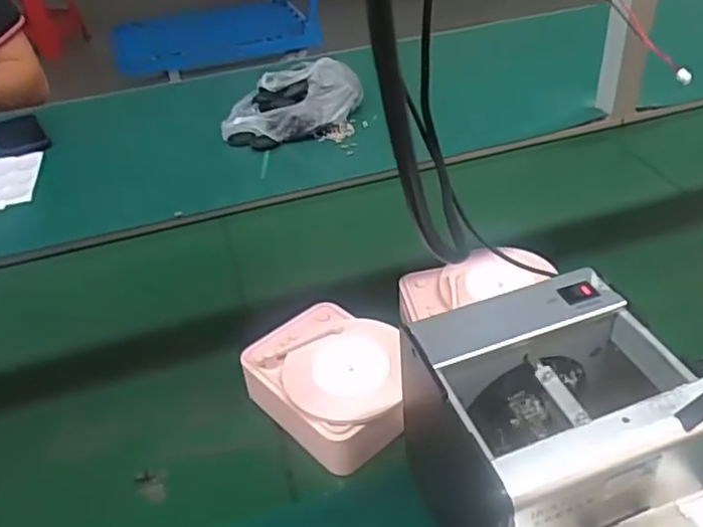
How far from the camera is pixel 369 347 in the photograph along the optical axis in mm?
510

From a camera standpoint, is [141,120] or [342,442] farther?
[141,120]

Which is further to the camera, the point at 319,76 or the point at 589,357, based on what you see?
the point at 319,76

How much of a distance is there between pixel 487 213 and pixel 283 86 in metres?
0.34

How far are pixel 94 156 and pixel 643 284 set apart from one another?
723mm

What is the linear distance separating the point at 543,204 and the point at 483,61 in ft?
0.68

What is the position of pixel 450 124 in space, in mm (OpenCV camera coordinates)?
(134, -189, 874)

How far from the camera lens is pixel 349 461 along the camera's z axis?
0.47m

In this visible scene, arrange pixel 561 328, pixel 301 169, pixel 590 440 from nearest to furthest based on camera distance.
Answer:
pixel 590 440 → pixel 561 328 → pixel 301 169

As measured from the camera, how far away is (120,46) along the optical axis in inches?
90.04

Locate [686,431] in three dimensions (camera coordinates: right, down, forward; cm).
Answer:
(15.9, 8.0, 30.1)

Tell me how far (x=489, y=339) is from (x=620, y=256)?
1.638 ft

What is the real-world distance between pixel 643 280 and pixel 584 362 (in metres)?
0.45

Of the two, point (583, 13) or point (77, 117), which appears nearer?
point (583, 13)

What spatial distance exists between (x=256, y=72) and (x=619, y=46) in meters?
0.51

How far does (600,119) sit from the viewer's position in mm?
834

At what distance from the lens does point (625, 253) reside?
2.562ft

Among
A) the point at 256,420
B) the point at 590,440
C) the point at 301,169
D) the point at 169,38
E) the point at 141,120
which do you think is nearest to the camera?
the point at 590,440

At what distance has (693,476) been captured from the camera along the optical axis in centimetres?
34.6

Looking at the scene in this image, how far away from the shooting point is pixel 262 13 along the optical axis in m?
2.66

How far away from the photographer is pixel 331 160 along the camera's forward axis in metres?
0.82

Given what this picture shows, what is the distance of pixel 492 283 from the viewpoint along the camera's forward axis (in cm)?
54.8

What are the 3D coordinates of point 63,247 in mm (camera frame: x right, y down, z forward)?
(-321, -17, 737)
